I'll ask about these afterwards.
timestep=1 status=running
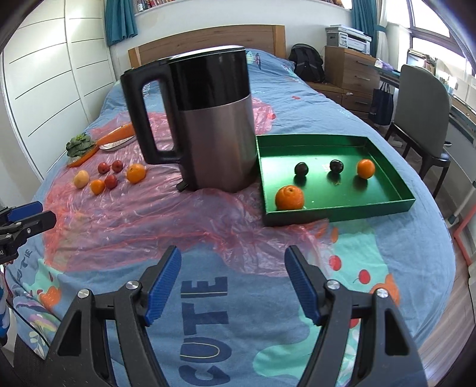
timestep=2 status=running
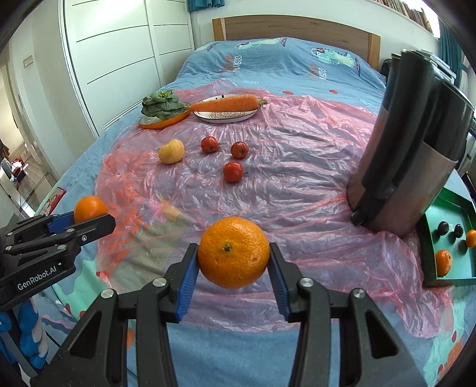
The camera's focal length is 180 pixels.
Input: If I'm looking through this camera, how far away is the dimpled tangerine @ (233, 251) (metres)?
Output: 0.095 metres or so.
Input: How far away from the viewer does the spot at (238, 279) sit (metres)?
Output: The depth is 0.094 metres.
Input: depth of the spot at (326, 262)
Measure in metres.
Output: Its depth is about 0.181 metres.
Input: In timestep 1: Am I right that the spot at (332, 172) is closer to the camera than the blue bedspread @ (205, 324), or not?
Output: No
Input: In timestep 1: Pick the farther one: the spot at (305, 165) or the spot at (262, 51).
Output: The spot at (262, 51) is the more distant one.
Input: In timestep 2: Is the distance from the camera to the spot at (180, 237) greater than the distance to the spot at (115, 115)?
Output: No
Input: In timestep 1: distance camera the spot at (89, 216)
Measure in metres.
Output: The spot at (89, 216) sits about 0.306 metres away.
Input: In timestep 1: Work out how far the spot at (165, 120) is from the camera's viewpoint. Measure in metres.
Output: Its depth is about 0.581 metres.
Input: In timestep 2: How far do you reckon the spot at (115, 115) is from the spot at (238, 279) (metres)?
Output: Somewhere around 1.237 metres.
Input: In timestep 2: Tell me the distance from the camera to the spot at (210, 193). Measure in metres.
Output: I'd say 0.276 metres.
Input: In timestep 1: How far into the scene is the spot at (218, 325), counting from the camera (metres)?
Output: Roughly 0.174 metres from the viewpoint.
